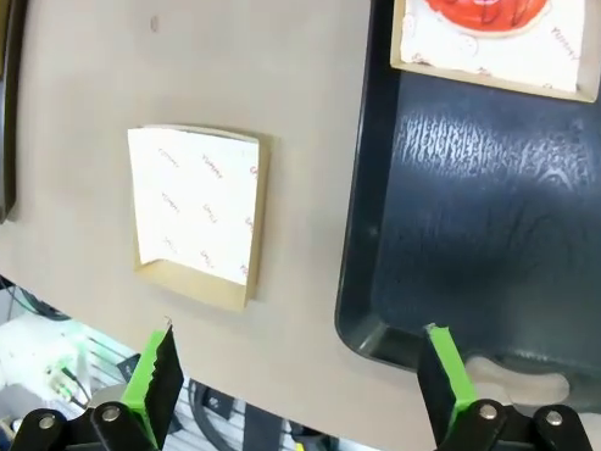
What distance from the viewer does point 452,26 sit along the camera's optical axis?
9.93 inches

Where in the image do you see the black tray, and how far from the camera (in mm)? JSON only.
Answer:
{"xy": [497, 218], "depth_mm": 280}

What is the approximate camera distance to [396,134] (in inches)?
11.80

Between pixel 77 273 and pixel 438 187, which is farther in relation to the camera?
pixel 77 273

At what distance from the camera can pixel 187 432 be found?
0.673 meters

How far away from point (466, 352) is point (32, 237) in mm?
546

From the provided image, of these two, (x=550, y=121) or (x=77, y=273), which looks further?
(x=77, y=273)

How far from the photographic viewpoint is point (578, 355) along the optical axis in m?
0.269

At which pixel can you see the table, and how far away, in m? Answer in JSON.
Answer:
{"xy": [265, 26], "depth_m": 0.333}

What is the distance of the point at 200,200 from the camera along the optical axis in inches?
15.27

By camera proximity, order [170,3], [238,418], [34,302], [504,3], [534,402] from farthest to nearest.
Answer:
[34,302]
[238,418]
[170,3]
[534,402]
[504,3]

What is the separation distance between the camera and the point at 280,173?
1.150ft

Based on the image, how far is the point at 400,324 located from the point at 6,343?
0.701m

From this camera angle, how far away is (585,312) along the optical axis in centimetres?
26.3

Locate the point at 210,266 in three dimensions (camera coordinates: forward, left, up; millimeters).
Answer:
(398, 82, -38)

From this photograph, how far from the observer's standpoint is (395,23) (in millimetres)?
257

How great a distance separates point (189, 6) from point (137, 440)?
14.72 inches

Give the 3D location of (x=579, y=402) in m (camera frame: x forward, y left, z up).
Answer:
(0.258, -0.203, -0.129)

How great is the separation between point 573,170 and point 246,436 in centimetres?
56.3
